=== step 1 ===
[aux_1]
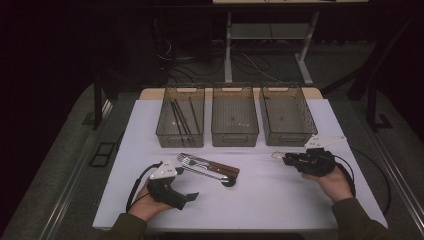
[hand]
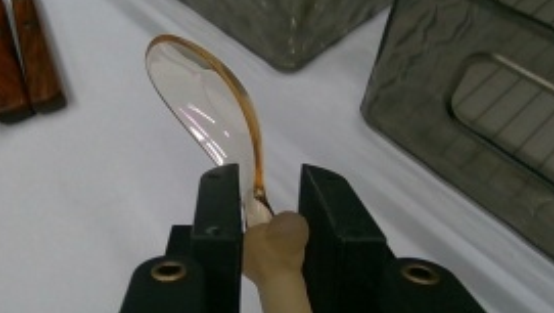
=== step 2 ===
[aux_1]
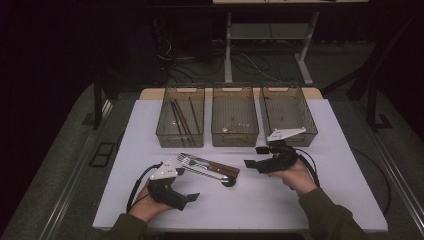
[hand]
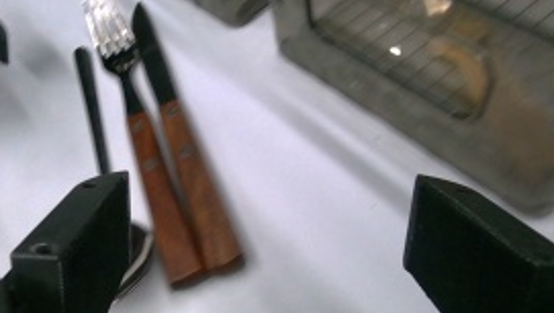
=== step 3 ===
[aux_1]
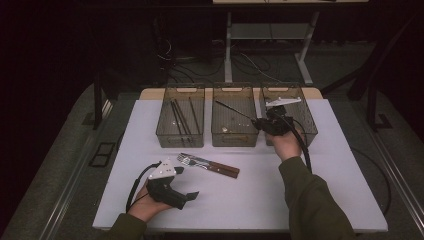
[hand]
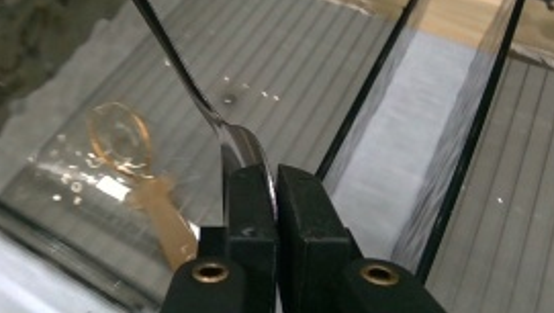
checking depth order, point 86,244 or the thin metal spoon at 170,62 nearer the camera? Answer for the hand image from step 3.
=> Point 86,244 is nearer.
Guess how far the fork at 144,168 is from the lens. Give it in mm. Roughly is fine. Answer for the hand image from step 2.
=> 202 millimeters or so.
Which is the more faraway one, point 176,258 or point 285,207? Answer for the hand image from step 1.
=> Looks like point 285,207.
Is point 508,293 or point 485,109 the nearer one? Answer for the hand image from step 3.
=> Point 485,109 is in front.
